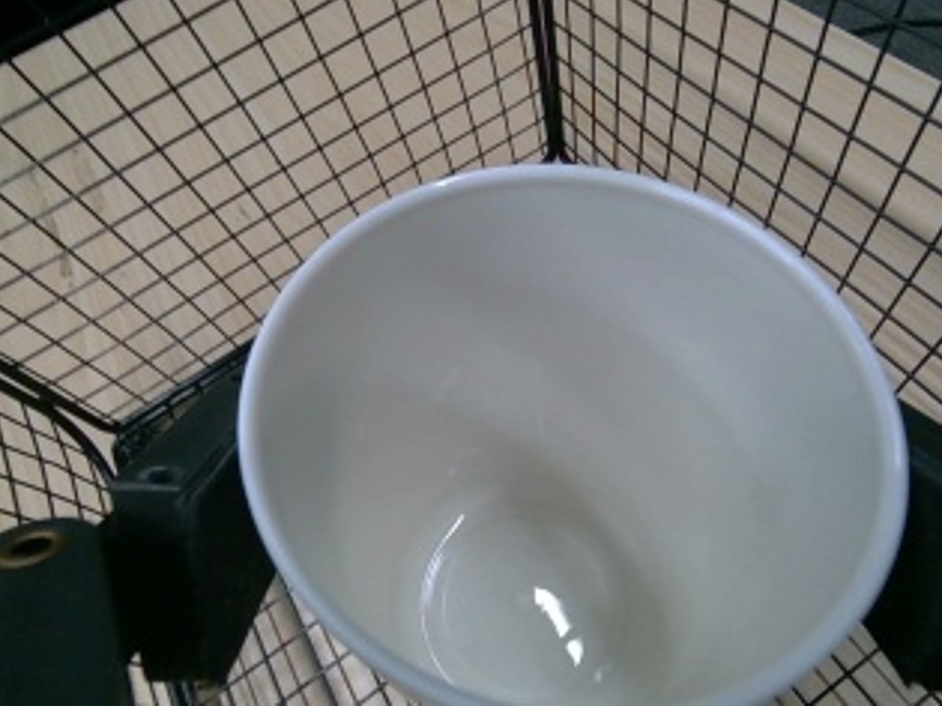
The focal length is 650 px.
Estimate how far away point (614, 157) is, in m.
0.25
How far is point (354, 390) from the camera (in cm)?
8.7
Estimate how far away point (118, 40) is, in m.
0.38
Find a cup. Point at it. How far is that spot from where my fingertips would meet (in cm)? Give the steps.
Where the fingertips would meet: pixel (525, 384), depth ≈ 11.2 cm
Cup: pixel (575, 438), depth ≈ 10.8 cm
Ahead = object depth − fingertip depth = 10.8 − 11.2 = -0.4 cm
Right of the fingertips ≈ 0.8 cm
Down from the fingertips ≈ 0.9 cm
Total distance = √(ahead² + right² + down²) = √((-0.4)² + 0.8² + 0.9²) = 1.3 cm
